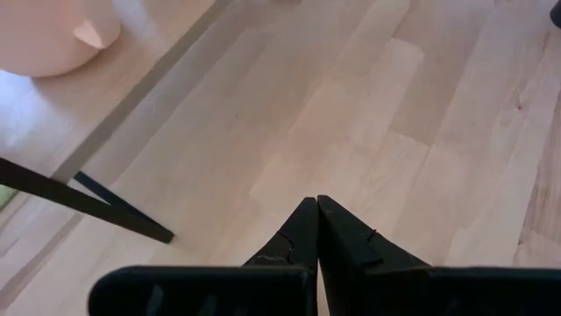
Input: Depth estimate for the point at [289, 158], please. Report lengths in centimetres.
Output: 30.3 centimetres
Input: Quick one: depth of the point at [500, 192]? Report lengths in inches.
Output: 10.6 inches
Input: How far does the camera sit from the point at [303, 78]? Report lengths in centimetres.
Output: 35.1 centimetres
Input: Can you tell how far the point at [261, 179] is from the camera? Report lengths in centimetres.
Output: 29.6 centimetres
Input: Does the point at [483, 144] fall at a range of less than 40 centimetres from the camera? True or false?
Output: True
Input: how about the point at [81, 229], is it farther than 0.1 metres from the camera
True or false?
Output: True
